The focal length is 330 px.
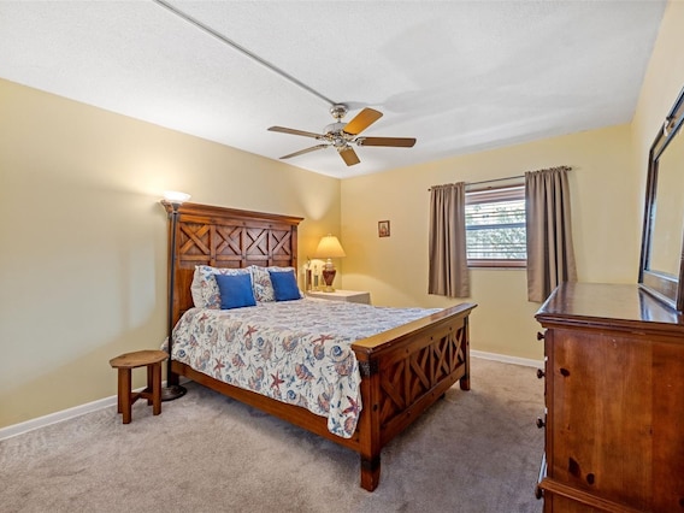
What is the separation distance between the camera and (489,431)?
249cm

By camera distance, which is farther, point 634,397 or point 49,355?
point 49,355

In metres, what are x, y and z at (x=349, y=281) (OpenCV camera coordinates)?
(0.13, 0.42, 5.67)

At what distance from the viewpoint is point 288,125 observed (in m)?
3.44

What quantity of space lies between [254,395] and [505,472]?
69.7 inches

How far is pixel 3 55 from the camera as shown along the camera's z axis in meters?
2.26

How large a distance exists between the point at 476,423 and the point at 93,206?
148 inches

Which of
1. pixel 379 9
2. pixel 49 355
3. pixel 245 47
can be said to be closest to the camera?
pixel 379 9

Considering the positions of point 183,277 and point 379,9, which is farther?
point 183,277

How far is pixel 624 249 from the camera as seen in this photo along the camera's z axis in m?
3.51

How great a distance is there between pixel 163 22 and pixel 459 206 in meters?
3.69

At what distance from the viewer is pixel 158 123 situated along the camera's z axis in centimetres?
341

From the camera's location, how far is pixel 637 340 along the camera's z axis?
1.09 metres

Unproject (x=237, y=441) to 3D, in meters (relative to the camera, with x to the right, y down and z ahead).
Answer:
(-0.76, 1.34, 2.40)

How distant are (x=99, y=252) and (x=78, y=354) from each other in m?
0.91

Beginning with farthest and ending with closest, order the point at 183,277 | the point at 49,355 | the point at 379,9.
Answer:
1. the point at 183,277
2. the point at 49,355
3. the point at 379,9

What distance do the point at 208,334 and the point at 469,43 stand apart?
3.06m

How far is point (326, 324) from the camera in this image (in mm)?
2645

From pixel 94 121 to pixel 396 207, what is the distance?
149 inches

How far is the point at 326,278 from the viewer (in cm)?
509

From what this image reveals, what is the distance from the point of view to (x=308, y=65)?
237cm

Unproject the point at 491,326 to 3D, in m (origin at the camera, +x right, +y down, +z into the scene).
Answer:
(1.91, 0.90, 4.29)

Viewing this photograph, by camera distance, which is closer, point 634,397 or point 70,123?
point 634,397
